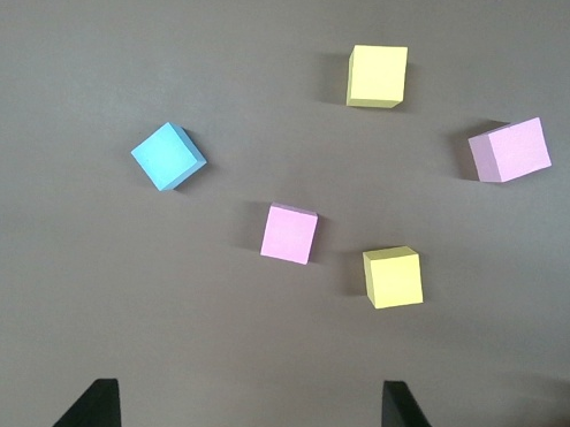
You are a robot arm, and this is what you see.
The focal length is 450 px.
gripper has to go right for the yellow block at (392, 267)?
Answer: yep
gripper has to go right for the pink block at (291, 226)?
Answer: yep
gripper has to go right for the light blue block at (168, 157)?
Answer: nope
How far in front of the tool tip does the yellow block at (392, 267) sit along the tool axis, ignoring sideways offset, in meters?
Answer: approx. 0.389 m
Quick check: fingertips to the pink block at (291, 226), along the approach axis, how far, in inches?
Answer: approx. 15.4 in
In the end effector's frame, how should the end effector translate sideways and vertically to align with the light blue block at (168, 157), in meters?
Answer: 0.124 m to the left; 0.126 m up
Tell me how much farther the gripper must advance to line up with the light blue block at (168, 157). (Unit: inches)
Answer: approx. 15.4 in
